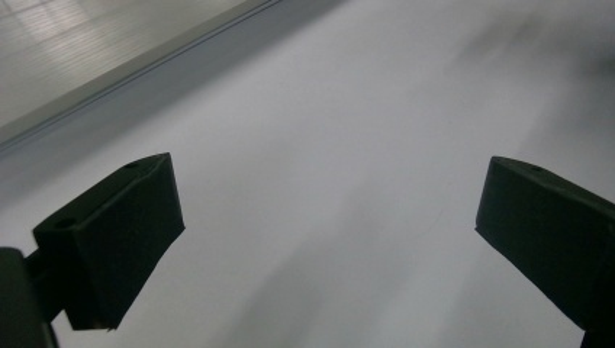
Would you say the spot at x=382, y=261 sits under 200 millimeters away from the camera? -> yes
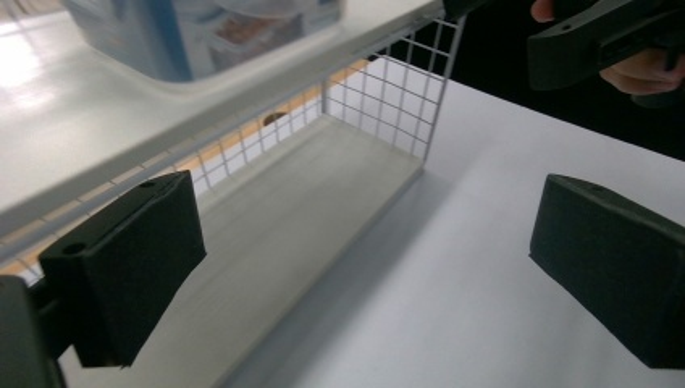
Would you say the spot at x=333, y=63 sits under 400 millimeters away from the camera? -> yes
